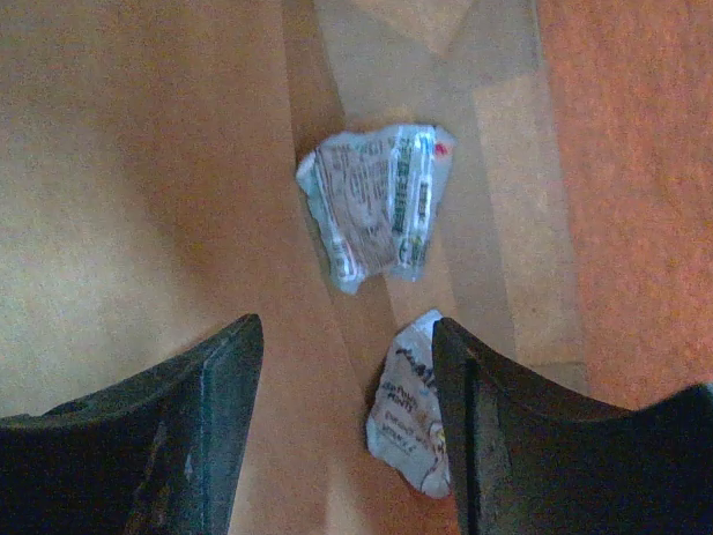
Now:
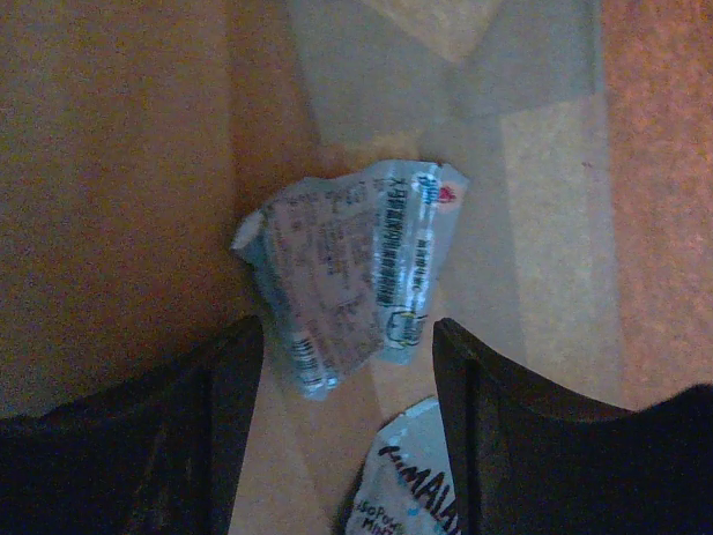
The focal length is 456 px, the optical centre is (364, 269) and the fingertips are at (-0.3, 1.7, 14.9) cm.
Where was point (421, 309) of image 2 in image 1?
[424, 235]
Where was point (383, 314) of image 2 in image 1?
[396, 240]
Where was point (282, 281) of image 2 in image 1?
[327, 203]
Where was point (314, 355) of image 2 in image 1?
[349, 254]
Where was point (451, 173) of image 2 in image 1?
[442, 133]
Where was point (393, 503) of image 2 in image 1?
[409, 384]
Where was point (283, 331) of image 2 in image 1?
[327, 238]
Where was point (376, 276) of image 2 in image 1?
[391, 210]
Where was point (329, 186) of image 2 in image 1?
[358, 140]
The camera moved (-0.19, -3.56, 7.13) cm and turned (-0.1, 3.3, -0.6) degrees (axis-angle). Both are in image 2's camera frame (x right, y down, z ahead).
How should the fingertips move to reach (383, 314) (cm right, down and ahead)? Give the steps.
In image 1: (396, 240)
Lens distortion: small
Without the rotation = (396, 240) rotated by (0.1, -3.3, 0.6) degrees = (370, 239)
Shift in y = 239 - 314 = -75 px
Pixels from centre = 239 - 269 = -30 px
Depth = (focal length * move down - pixels from centre * move ahead) / shift = (456 * (-3.56) - (-30) * 7.13) / (-75) = (-1623.36 - (-213.9)) / (-75) = -1409.46 / (-75) = 18.8 cm
Right of the camera = (x - centre x) * depth / focal length = (383 - 364) * 18.8 / 456 = 0.8 cm
Down from the camera = (y - centre y) * depth / focal length = (314 - 269) * 18.8 / 456 = 1.9 cm
From the fingertips = (right, down, depth) - fingertips = (0.8, 1.9, 18.8) - (-0.3, 1.7, 14.9) = (1.1, 0.2, 3.9) cm
Is that point where the fingertips would close? no
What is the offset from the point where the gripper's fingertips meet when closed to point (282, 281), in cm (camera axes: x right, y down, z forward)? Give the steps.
In image 1: (327, 203)
Lens distortion: small
Without the rotation = (327, 203) rotated by (0.1, -3.3, 0.6) degrees = (301, 201)
Shift in y = 201 - 281 = -80 px
Pixels from centre = 201 - 269 = -68 px
Depth = (focal length * move down - pixels from centre * move ahead) / shift = (456 * (-3.56) - (-68) * 7.13) / (-80) = (-1623.36 - (-484.84)) / (-80) = -1138.52 / (-80) = 14.2 cm
Right of the camera = (x - centre x) * depth / focal length = (282 - 364) * 14.2 / 456 = -2.6 cm
Down from the camera = (y - centre y) * depth / focal length = (281 - 269) * 14.2 / 456 = 0.4 cm
From the fingertips = (right, down, depth) - fingertips = (-2.6, 0.4, 14.2) - (-0.3, 1.7, 14.9) = (-2.3, -1.3, -0.7) cm
Is that point where the fingertips would close? maybe
